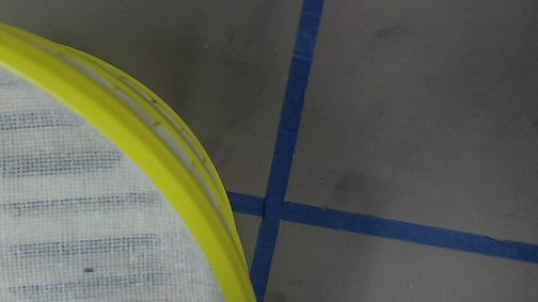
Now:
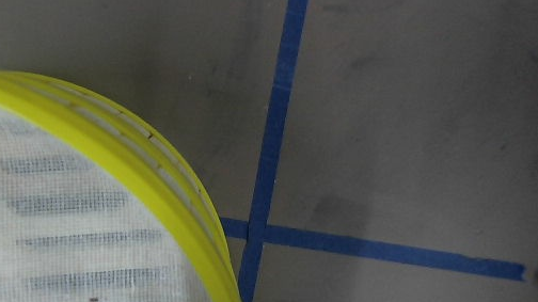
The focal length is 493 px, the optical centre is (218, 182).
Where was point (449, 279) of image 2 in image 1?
[476, 262]
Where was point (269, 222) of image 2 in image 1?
[286, 199]
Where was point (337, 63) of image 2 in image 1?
[361, 32]
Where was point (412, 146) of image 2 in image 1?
[439, 121]
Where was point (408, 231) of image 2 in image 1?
[433, 211]
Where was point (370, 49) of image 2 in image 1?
[397, 18]
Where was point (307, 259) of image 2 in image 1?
[326, 239]
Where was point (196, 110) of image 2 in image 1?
[213, 80]
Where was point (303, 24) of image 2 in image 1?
out of view
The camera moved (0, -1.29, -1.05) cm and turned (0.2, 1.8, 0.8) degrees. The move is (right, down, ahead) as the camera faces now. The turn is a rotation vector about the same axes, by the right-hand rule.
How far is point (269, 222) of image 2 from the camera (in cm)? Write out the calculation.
Match in image 1: (286, 199)
Lens distortion: small
With the camera's turn undone = (286, 199) rotated by (-0.2, -1.8, -0.8) degrees = (271, 200)
Parallax in y = 200 - 222 = -22 px
Pixels from centre = 200 - 182 = 18 px
Depth = (focal length * move down - pixels from centre * move ahead) / parallax = (493 * (-1.29) - 18 * (-1.05)) / (-22) = (-635.97 - (-18.9)) / (-22) = -617.07 / (-22) = 28.0 cm
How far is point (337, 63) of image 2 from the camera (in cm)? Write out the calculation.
Match in image 1: (361, 32)
Lens distortion: small
With the camera's turn undone = (361, 32) rotated by (-0.2, -1.8, -0.8) degrees = (342, 33)
Parallax in y = 33 - 63 = -30 px
Pixels from centre = 33 - 182 = -149 px
Depth = (focal length * move down - pixels from centre * move ahead) / parallax = (493 * (-1.29) - (-149) * (-1.05)) / (-30) = (-635.97 - 156.45) / (-30) = -792.42 / (-30) = 26.4 cm
